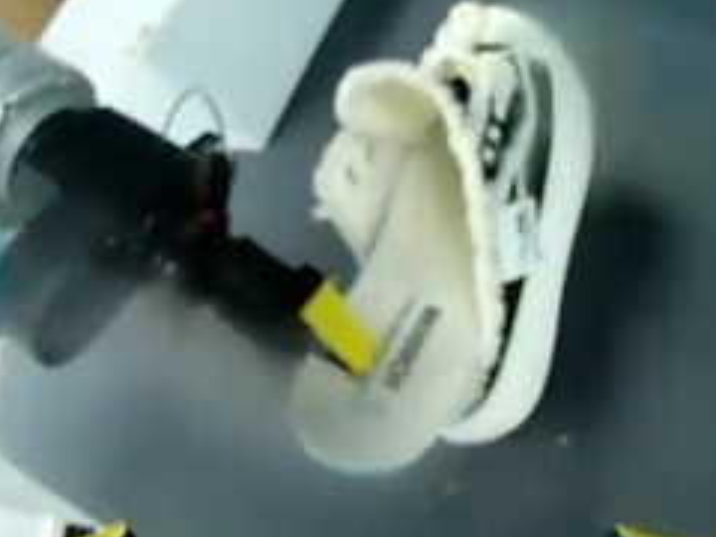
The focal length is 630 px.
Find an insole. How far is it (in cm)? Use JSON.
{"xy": [359, 425], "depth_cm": 25.6}
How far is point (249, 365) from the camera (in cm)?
43.9
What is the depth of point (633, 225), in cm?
31.1
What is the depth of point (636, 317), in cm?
29.5
